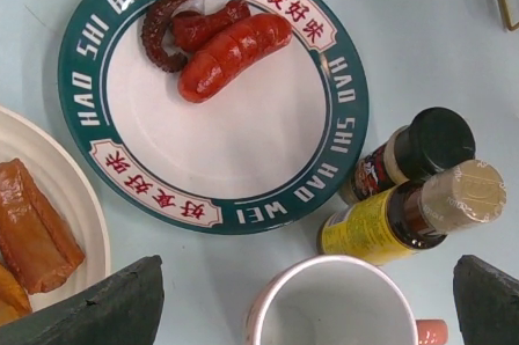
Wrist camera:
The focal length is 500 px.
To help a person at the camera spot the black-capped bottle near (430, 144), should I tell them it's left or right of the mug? Right
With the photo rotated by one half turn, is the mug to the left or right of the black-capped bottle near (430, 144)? Right
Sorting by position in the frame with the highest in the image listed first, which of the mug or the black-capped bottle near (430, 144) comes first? The black-capped bottle
